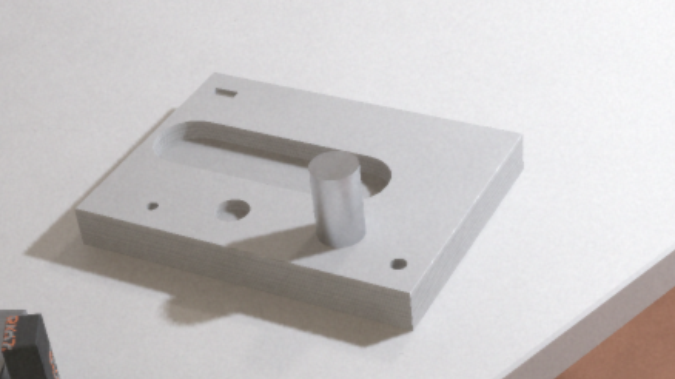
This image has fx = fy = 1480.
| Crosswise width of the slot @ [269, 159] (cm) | 4.3 centimetres |
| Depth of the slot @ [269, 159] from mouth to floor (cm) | 1.2 centimetres |
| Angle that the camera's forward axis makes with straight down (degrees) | 54° |
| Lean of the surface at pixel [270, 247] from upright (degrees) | 90° |
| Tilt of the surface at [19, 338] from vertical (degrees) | 89° |
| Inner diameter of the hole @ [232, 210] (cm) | 2.0 centimetres |
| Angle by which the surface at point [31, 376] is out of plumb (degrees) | 0° |
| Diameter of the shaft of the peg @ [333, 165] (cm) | 2.5 centimetres |
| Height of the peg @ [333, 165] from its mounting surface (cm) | 4.2 centimetres |
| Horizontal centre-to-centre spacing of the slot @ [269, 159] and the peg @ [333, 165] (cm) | 8.2 centimetres |
